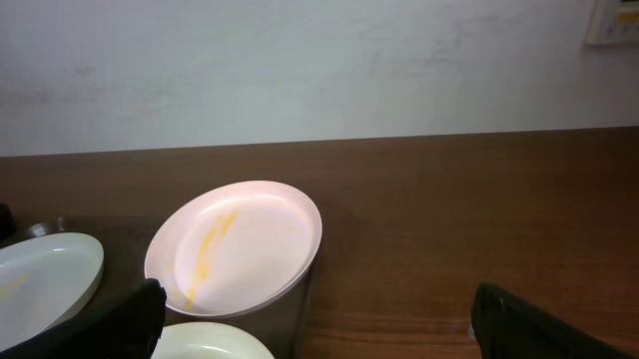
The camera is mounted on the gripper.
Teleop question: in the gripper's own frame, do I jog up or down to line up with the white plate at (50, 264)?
Down
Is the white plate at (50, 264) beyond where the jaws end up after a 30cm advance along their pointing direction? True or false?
False
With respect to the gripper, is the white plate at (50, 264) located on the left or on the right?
Left
